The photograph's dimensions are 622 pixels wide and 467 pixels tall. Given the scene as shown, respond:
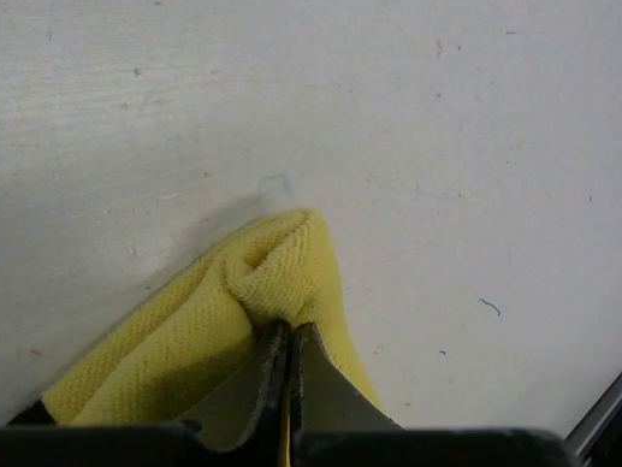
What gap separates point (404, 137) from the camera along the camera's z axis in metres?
0.200

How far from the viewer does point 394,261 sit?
0.200m

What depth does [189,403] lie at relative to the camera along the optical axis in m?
0.129

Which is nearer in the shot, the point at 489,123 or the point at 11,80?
the point at 11,80

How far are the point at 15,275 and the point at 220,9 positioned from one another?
0.096 meters

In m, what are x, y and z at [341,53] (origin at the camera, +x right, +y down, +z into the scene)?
(0.011, -0.067, 0.176)

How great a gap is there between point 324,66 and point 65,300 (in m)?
0.115

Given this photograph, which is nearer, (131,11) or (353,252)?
(131,11)

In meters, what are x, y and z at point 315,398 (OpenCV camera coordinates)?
(0.001, 0.030, 0.085)

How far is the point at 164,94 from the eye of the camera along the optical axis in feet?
0.448

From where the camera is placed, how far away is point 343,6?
0.576 feet

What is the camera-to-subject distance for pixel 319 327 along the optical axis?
14.8cm

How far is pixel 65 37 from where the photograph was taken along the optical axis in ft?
0.396

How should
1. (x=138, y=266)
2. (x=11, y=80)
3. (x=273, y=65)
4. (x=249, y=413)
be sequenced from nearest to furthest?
(x=249, y=413)
(x=11, y=80)
(x=138, y=266)
(x=273, y=65)

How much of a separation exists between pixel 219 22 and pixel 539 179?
0.691 feet

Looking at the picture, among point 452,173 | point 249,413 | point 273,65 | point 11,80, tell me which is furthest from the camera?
point 452,173

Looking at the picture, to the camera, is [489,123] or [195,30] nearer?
[195,30]

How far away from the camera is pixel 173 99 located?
0.138 m

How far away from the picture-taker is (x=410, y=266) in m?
0.207

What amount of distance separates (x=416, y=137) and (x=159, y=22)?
115mm

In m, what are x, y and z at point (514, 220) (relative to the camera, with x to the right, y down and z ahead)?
(0.114, -0.007, 0.260)

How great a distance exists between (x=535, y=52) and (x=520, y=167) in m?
0.066

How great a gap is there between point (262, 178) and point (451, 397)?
0.154 m
